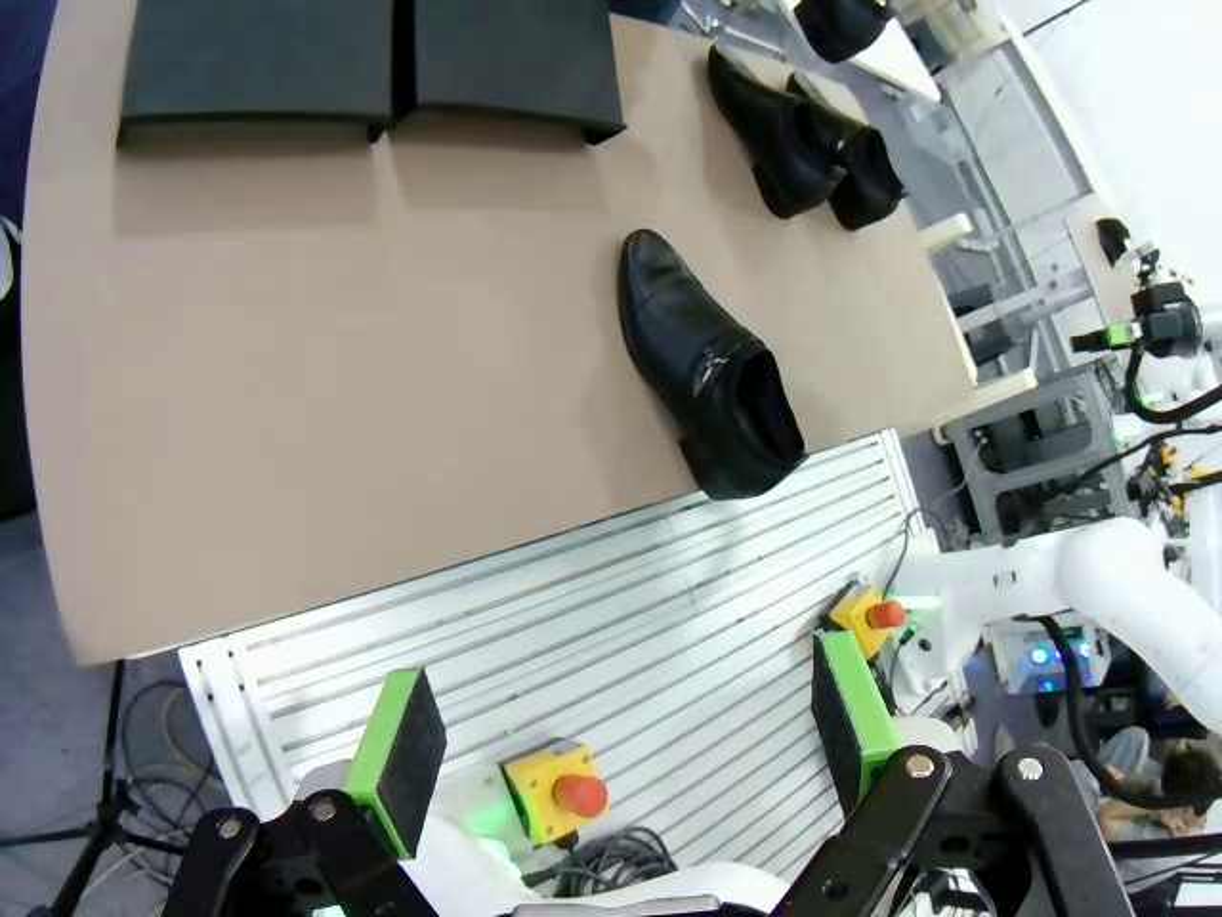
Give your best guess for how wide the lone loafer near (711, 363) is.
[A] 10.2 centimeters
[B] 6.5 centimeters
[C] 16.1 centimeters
[A] 10.2 centimeters
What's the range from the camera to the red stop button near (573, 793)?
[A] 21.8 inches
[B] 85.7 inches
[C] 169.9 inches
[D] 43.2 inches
[A] 21.8 inches
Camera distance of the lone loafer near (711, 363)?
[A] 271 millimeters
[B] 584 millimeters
[B] 584 millimeters
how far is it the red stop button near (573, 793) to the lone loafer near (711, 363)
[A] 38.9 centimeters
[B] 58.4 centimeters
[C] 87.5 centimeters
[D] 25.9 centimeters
[A] 38.9 centimeters
